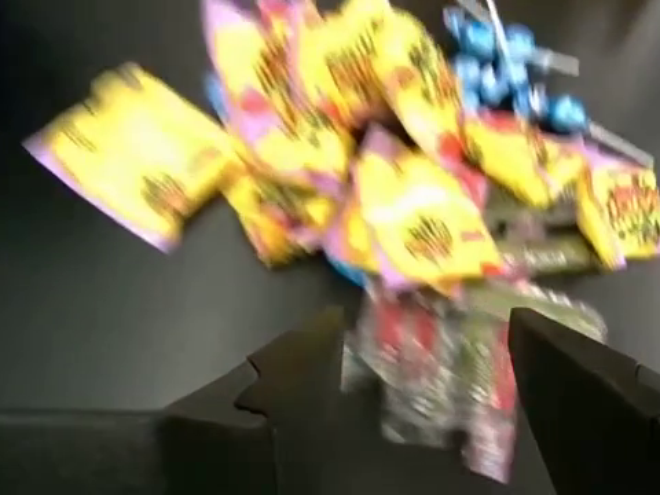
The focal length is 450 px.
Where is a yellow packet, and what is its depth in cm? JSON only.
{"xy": [616, 191], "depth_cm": 25.5}
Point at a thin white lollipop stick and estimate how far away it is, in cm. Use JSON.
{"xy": [597, 131], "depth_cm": 30.6}
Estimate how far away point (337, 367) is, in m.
0.10
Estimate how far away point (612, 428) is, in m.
0.07
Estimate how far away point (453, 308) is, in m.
0.23
